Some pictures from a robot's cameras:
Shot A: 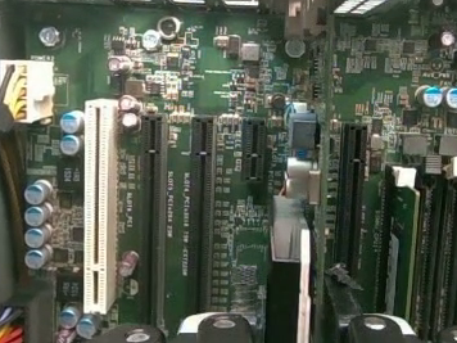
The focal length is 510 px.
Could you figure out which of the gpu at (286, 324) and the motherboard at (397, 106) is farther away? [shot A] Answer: The motherboard, I'd say.
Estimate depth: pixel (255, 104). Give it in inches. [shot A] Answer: 8.2 inches from the camera.
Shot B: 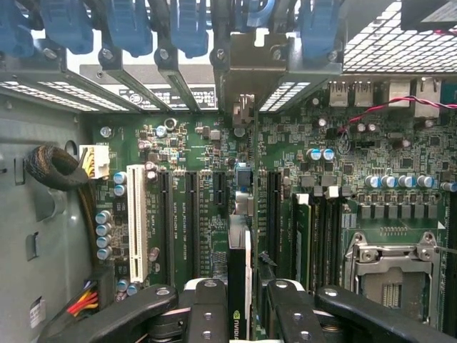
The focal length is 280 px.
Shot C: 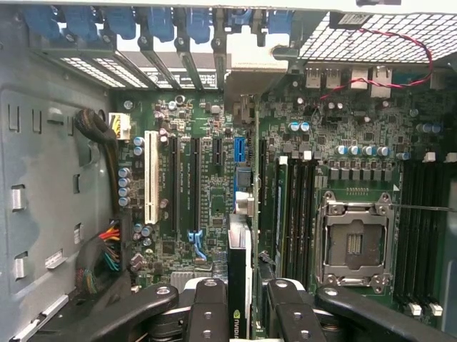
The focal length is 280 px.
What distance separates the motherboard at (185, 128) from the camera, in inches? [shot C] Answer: The camera is 10.5 inches from the motherboard at (185, 128).
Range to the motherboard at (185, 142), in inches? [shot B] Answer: 8.3 inches, roughly.
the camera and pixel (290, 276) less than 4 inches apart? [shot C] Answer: No
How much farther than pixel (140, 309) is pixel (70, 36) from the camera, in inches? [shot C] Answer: 2.6 inches more distance.
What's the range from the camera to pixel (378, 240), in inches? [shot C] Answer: It's 10.8 inches away.
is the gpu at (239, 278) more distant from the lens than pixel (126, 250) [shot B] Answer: No
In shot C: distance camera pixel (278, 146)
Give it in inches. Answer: The camera is 10.5 inches from pixel (278, 146).
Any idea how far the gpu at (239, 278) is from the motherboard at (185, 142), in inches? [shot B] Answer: Close to 4.7 inches.
